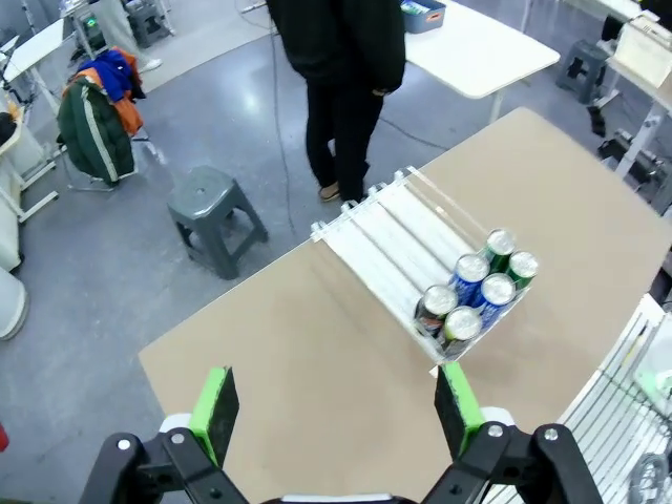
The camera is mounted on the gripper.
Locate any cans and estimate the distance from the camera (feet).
(471, 299), 2.0 ft

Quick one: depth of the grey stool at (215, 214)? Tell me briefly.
Somewhere near 4.9 ft.

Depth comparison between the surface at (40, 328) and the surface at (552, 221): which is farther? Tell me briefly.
Looks like the surface at (40, 328).

